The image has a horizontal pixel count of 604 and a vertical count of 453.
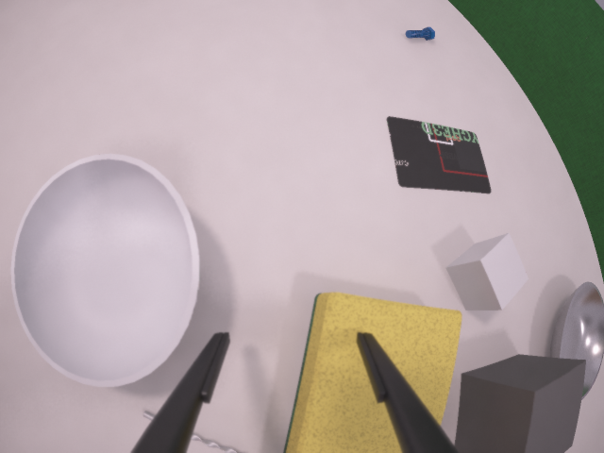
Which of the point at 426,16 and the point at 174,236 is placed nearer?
the point at 174,236

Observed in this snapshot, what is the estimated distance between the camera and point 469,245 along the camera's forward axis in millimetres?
172

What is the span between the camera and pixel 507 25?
1.082 feet

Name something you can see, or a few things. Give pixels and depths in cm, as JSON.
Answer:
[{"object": "sponge", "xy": [343, 379], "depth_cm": 11.0}, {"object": "bowl", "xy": [106, 270], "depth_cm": 12.8}, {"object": "block", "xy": [488, 274], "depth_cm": 13.2}, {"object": "card", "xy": [437, 157], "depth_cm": 18.4}, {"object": "cube", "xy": [520, 406], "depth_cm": 9.6}, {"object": "bolt", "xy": [421, 34], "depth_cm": 21.2}]

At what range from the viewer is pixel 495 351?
0.515 ft

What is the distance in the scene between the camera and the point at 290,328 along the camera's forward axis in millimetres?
142

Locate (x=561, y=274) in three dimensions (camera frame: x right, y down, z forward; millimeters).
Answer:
(238, 44, 185)

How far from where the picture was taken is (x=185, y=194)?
0.15 m

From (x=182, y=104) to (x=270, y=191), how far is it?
8.4 cm

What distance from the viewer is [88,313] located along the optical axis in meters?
0.12

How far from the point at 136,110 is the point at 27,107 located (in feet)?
0.39

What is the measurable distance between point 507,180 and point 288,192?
0.18 m

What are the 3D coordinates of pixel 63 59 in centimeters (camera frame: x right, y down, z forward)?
(-20.7, -14.5, 15.8)

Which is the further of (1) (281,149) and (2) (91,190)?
(1) (281,149)

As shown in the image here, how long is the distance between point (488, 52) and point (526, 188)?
0.589ft

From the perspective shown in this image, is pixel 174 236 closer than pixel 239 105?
Yes

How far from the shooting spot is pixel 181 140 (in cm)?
15.7

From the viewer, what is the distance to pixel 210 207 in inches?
5.93
